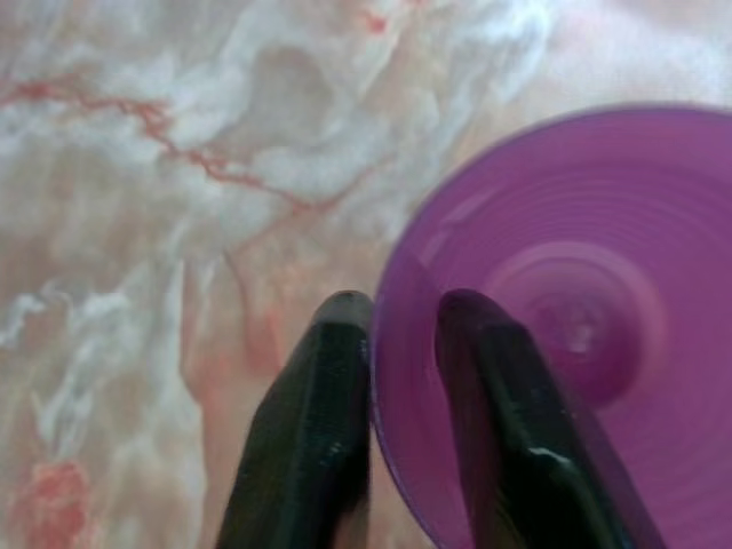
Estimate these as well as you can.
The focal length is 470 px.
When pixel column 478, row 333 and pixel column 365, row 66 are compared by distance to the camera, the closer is pixel column 478, row 333.
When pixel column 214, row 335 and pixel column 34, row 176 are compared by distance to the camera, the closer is pixel column 214, row 335.
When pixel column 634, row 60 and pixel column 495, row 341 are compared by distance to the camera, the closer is pixel column 495, row 341.
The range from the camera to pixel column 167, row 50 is 10.8 in.
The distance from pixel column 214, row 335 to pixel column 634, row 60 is 7.6 in.
